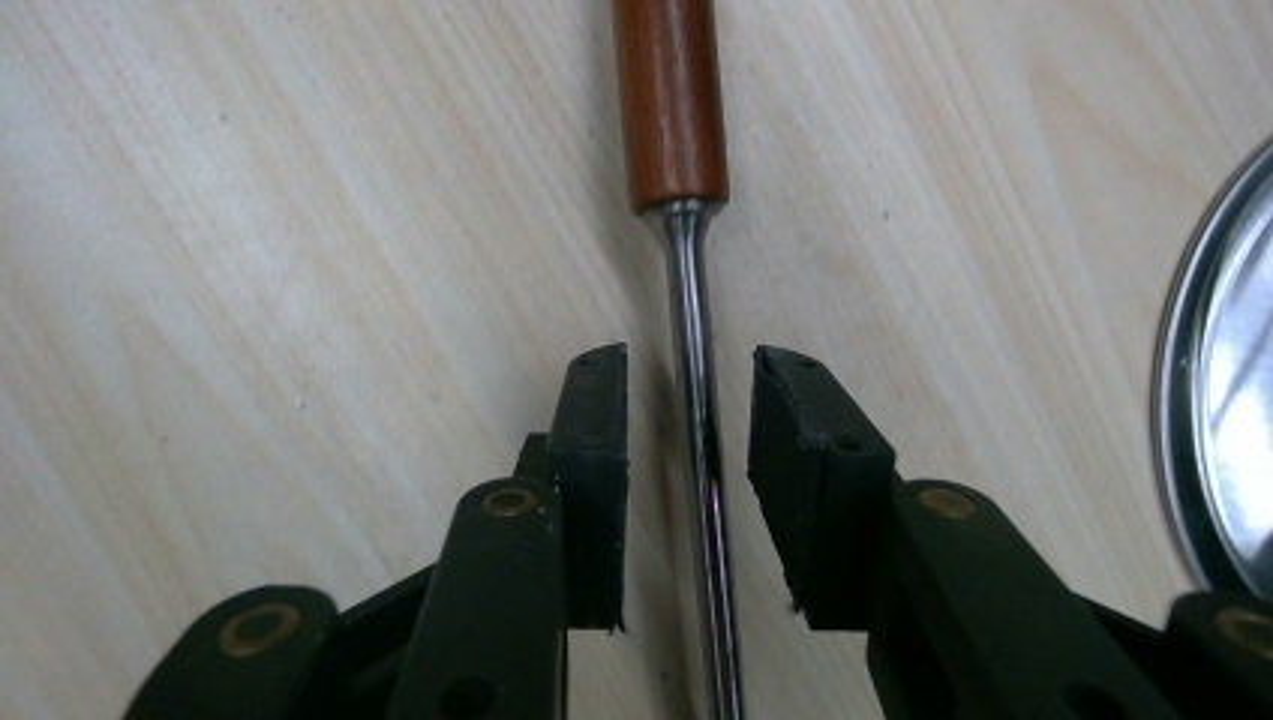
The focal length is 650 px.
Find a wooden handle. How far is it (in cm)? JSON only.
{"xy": [686, 139], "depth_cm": 11.0}
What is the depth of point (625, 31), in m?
0.111
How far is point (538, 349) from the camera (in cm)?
12.4
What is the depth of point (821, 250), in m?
0.132
